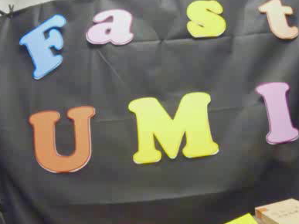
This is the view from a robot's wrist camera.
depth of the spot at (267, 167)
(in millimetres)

The camera is 920 millimetres from the spot at (267, 167).

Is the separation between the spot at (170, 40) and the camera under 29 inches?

nope

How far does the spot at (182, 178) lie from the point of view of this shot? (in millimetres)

That's 952 millimetres.

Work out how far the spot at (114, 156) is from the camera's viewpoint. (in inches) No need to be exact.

Depth: 40 inches.

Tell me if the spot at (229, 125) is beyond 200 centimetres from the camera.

nope

